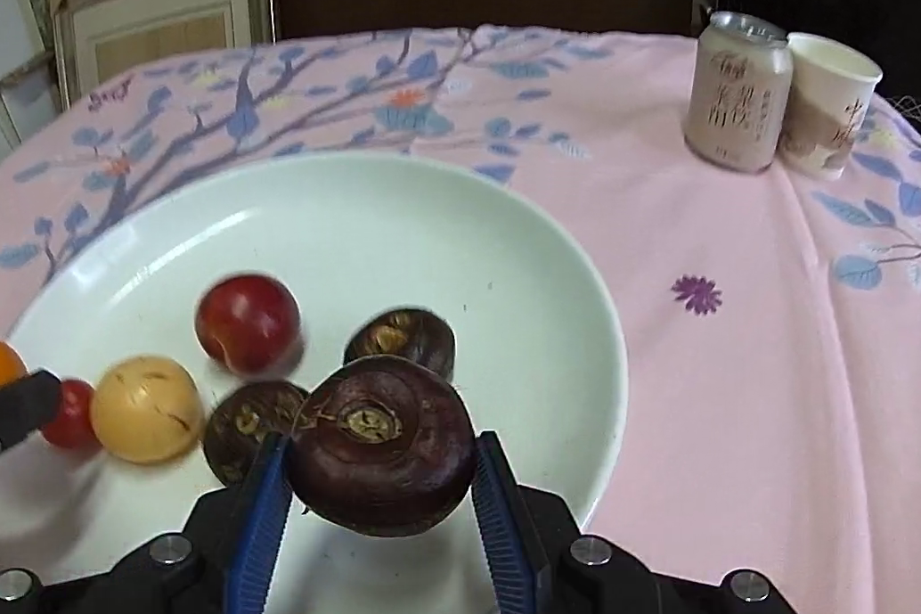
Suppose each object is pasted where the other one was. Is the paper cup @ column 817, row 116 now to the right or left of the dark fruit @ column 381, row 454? Left.
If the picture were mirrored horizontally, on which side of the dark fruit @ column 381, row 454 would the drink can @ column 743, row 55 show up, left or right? Left.
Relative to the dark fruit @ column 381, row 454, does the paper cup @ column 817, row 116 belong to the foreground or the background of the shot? The background.
